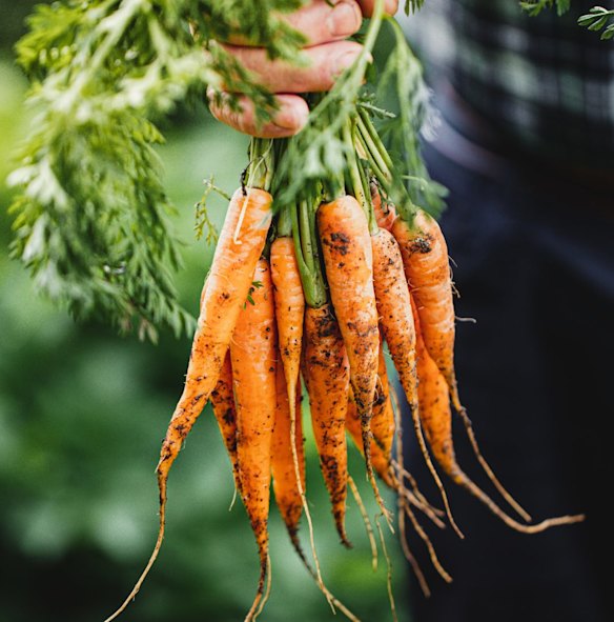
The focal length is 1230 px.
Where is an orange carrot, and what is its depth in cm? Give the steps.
Location: (256, 407)
Opposite edges: (249, 619), (262, 259)
Apparent size = sqrt((262 - 249)^2 + (619 - 259)^2) = 360 px
Real size ≈ 14.9 cm
Distance from the camera = focal length * real size / apparent size = 1230 * 14.9 / 360 = 50.9 cm
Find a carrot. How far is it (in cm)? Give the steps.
Location: (354, 305)
Opposite edges: (339, 198), (389, 523)
Apparent size = sqrt((389 - 339)^2 + (523 - 198)^2) = 329 px
Real size ≈ 12.6 cm
Distance from the camera = focal length * real size / apparent size = 1230 * 12.6 / 329 = 47.1 cm
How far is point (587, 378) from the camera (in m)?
0.748
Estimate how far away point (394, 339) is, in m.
0.509
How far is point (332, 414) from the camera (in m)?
0.513
